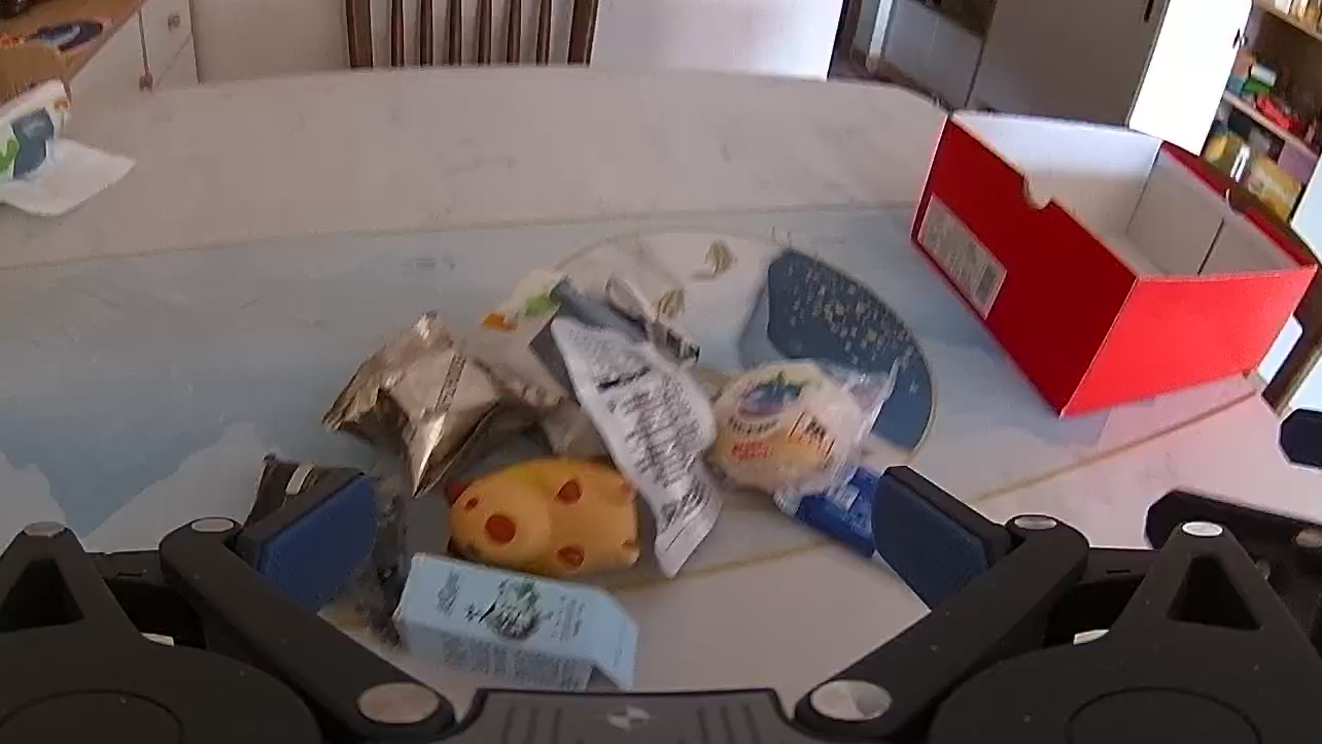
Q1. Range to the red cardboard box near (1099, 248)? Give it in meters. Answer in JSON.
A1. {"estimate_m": 0.382}

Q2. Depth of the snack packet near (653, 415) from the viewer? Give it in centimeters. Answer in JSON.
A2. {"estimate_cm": 31.4}

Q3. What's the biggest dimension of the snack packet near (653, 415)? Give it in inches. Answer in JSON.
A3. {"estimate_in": 3.9}

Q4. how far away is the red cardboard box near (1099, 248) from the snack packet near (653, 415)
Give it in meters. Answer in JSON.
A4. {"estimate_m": 0.279}

